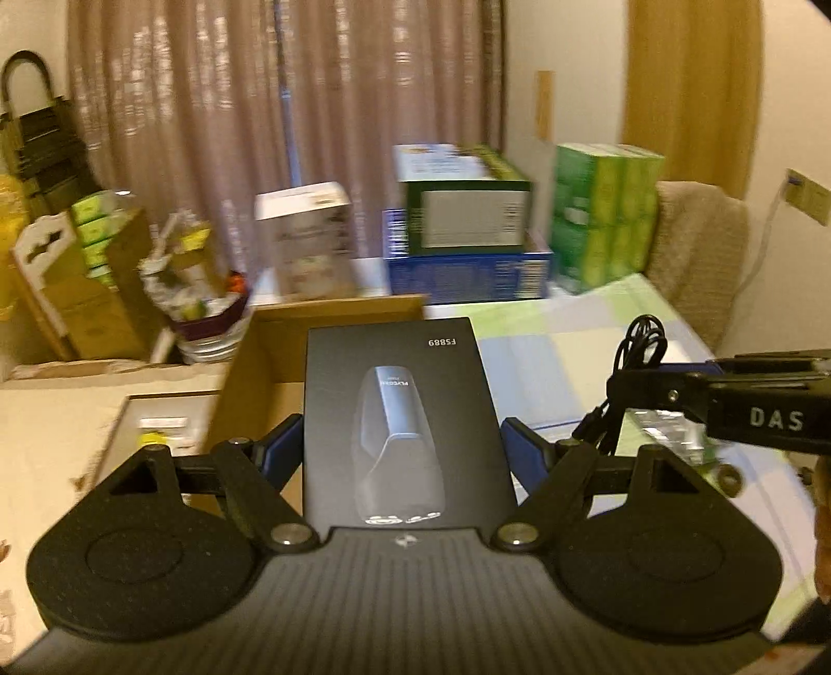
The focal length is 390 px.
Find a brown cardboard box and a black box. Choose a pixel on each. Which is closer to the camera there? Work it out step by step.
Brown cardboard box: pixel (266, 373), depth ≈ 46.4 cm
Black box: pixel (402, 430), depth ≈ 13.2 cm
Comparison: 13.2 < 46.4
Closer to the camera: black box
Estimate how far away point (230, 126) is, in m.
1.277
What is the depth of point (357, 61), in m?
1.191
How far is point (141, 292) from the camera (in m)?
1.004
